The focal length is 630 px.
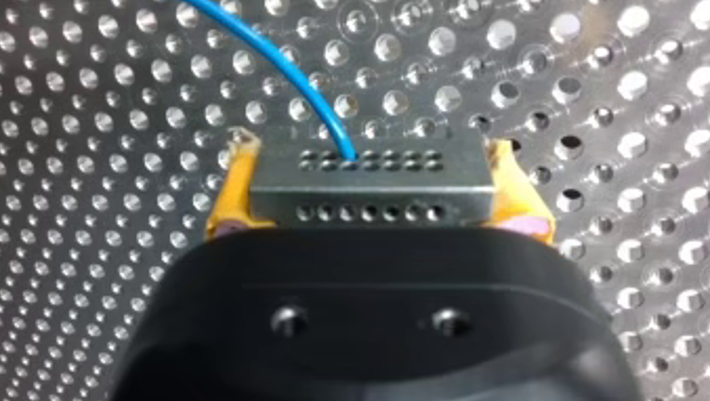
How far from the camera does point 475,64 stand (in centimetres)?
21.9

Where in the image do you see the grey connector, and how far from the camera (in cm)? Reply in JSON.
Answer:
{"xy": [372, 185], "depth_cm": 12.3}

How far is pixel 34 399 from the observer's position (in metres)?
0.414

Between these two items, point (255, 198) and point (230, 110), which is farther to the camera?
point (230, 110)

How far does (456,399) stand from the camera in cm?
6.6

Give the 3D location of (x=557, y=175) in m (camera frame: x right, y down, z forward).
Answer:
(0.072, -0.009, 0.224)

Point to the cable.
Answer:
(282,64)

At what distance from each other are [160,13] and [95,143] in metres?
0.081

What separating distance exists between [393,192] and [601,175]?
0.411 ft

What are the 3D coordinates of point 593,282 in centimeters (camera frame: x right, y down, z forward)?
(9.0, 3.1, 23.8)

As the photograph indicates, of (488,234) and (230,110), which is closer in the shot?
(488,234)

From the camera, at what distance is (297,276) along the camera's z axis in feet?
0.270

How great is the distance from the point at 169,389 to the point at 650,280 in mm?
203

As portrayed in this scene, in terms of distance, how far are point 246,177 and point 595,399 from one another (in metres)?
0.086

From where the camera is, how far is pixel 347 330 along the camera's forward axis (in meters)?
0.073

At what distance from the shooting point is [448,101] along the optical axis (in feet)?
0.745

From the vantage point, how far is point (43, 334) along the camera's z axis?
0.376 m

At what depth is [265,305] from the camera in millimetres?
78

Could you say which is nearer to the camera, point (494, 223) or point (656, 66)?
point (494, 223)
